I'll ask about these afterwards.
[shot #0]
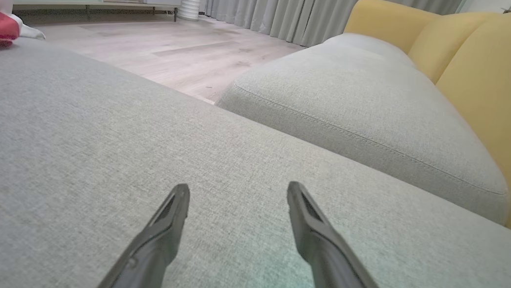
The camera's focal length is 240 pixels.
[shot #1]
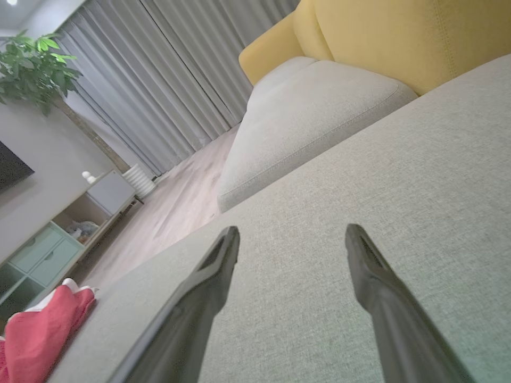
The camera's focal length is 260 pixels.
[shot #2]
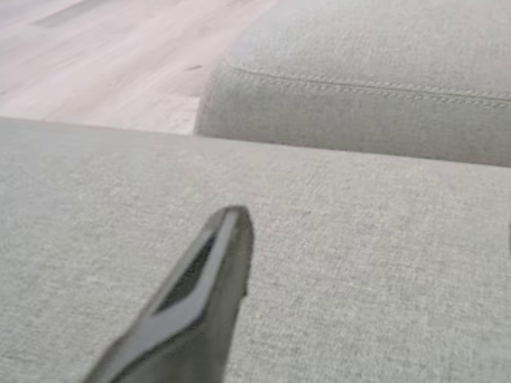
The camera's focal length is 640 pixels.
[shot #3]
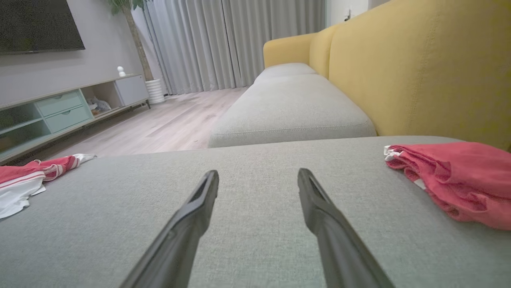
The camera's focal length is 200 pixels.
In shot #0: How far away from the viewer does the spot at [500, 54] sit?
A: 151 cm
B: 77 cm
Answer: B
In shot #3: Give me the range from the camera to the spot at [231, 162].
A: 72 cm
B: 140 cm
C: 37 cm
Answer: C
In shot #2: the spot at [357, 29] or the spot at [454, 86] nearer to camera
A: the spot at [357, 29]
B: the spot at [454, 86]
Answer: B
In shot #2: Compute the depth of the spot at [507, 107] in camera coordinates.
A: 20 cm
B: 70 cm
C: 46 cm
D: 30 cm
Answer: C
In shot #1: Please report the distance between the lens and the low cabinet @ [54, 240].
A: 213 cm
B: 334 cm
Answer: A
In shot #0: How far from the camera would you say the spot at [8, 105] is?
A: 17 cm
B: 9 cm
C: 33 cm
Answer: A
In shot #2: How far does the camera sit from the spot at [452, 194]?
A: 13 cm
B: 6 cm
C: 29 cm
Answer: C
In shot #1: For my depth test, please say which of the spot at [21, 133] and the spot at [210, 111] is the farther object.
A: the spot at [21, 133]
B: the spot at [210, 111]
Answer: B
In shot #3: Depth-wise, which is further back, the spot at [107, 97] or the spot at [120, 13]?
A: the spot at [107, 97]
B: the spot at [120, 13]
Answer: B
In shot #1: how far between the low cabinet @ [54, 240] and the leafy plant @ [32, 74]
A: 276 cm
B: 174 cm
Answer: B
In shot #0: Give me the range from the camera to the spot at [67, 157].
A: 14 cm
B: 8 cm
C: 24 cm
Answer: A
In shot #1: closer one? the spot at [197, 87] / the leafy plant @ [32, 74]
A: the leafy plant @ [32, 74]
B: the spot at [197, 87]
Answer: A
